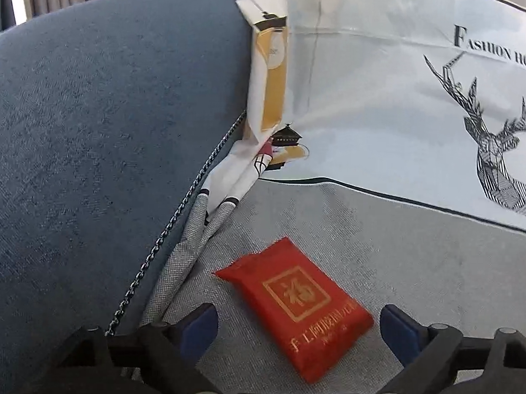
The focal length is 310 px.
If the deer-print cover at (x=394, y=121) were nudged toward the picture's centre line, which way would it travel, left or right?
left
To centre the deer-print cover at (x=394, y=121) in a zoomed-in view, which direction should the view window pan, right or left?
right
